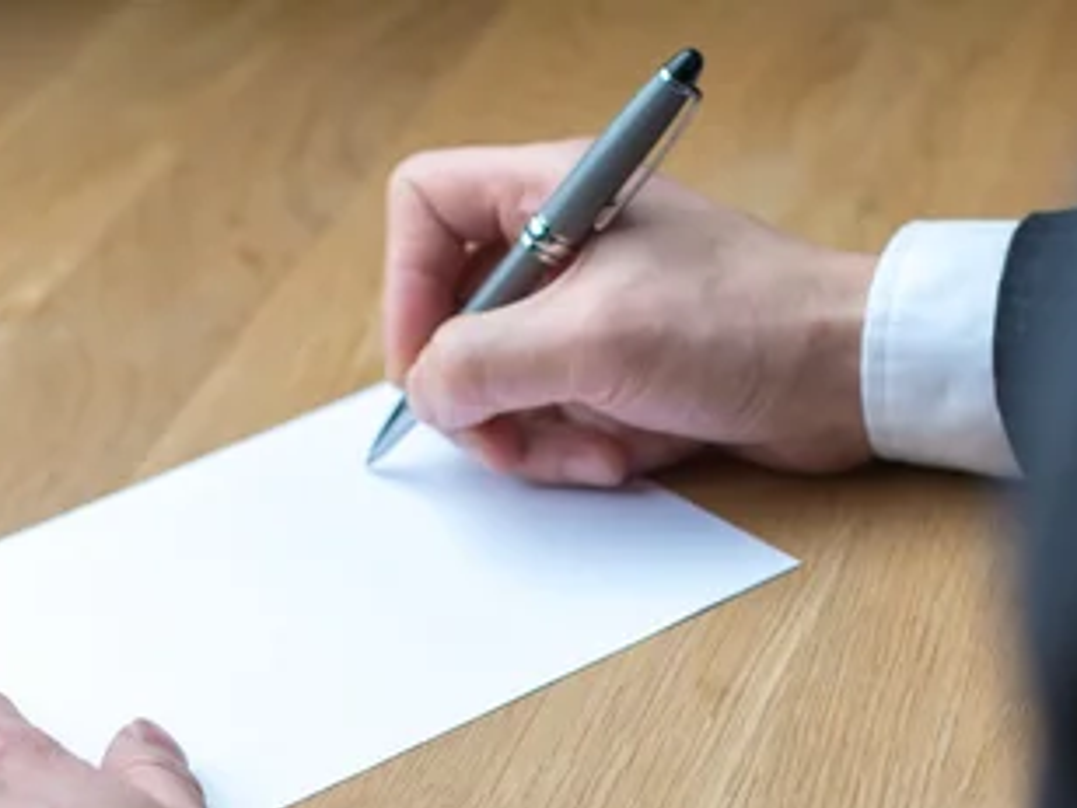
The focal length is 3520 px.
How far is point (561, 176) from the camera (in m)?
0.912
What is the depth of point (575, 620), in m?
0.837
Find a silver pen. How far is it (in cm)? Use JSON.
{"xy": [582, 201], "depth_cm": 89.4}
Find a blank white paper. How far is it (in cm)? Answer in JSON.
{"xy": [291, 606], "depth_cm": 84.5}
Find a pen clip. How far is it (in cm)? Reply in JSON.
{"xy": [652, 159], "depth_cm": 90.8}
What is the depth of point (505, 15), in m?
1.114
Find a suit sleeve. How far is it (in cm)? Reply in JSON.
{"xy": [1040, 313], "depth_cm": 87.9}
